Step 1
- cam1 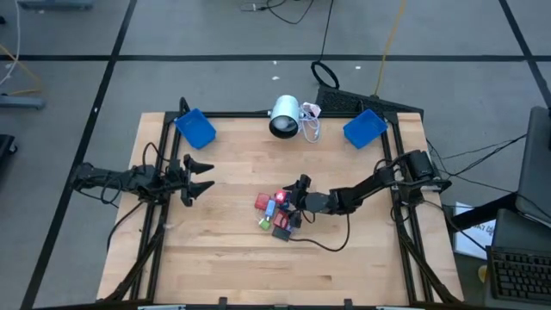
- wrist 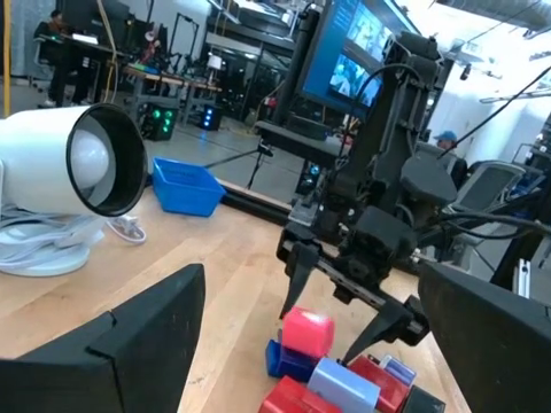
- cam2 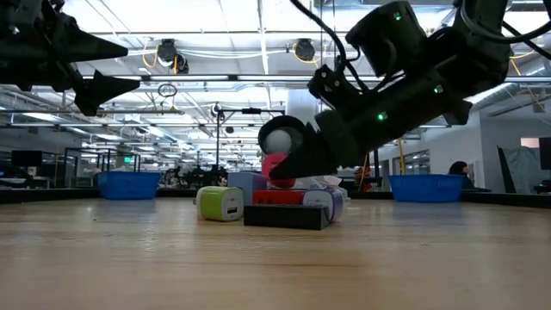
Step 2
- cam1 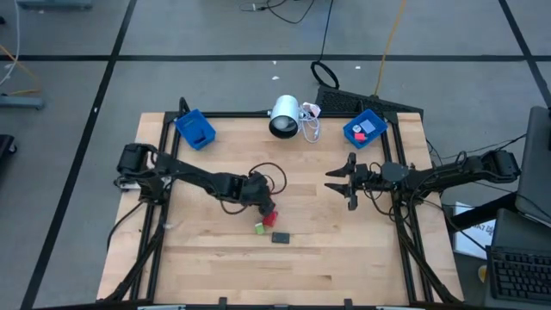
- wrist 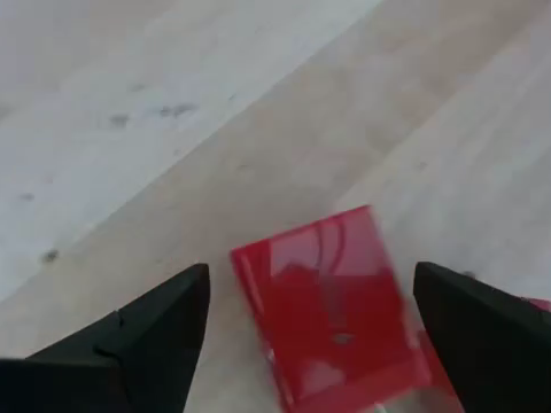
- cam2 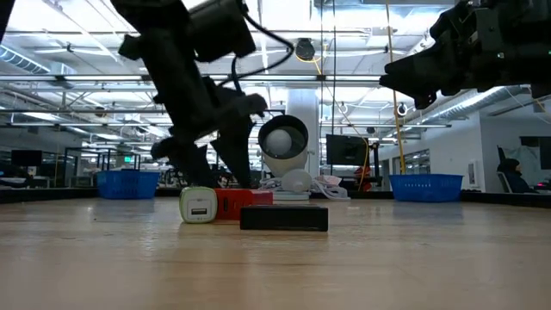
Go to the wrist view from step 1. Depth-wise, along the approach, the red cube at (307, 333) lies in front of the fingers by 176 mm.
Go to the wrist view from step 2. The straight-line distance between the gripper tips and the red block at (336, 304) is 11 mm.
